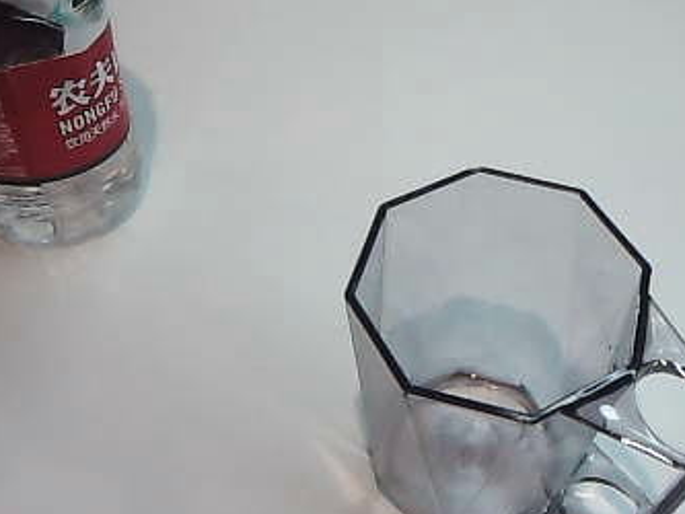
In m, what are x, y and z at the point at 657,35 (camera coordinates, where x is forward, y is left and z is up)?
(0.449, -0.157, 0.111)

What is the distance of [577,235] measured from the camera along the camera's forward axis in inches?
10.28

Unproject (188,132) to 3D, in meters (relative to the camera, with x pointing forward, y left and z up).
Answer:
(0.414, 0.066, 0.054)

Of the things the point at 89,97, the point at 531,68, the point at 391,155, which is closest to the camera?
the point at 89,97

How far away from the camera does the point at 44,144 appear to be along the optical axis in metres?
0.330

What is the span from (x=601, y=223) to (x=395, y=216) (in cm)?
5.6

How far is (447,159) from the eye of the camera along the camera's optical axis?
401mm

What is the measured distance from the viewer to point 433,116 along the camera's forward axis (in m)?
0.418

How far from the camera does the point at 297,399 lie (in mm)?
334

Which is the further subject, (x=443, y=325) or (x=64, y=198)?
(x=64, y=198)

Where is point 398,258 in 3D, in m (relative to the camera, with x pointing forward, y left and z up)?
(0.266, -0.016, 0.000)

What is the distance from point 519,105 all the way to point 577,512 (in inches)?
7.70

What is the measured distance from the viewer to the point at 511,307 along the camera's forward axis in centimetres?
30.3

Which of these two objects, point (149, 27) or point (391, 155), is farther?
point (149, 27)

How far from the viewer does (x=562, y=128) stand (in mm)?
411

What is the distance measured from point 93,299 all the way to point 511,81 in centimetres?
20.8

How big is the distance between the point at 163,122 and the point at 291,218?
0.260 ft

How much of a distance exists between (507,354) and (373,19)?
207 mm

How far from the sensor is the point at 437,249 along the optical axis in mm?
277

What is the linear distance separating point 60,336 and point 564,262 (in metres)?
0.185

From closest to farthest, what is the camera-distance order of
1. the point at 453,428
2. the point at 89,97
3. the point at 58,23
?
the point at 453,428 → the point at 58,23 → the point at 89,97

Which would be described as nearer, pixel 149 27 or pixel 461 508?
pixel 461 508

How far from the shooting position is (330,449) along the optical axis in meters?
0.323
